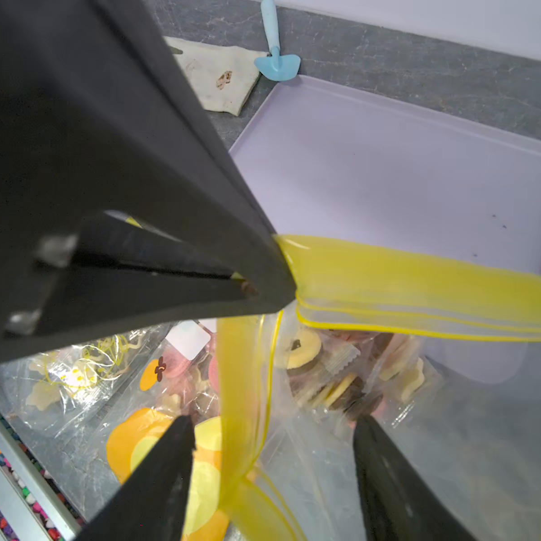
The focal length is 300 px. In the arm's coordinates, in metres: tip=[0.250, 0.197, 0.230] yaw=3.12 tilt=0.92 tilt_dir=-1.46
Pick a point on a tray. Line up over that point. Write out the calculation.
Tray: at (397, 187)
Spot straight below the gripper: (310, 424)
Gap right in the picture ≈ 0.116 m
Gap up in the picture ≈ 0.240 m
Picture right, in the arm's axes = (cos(yaw), sin(yaw)) = (cos(3.12), sin(3.12)) = (-1.000, 0.022)
Picture up, in the arm's axes = (-sin(yaw), cos(yaw)) = (-0.022, -1.000)
Move = gap right × picture right + gap up × picture up = 0.116 × (-1.000, 0.022) + 0.240 × (-0.022, -1.000) = (-0.121, -0.237) m
New position = tip + move = (0.250, 0.197) + (-0.121, -0.237) = (0.129, -0.040) m
Length of the move = √((-0.121)² + (-0.237)²) = 0.266 m
Lined up already (within 0.02 m)? 0.266 ≥ 0.02, so no
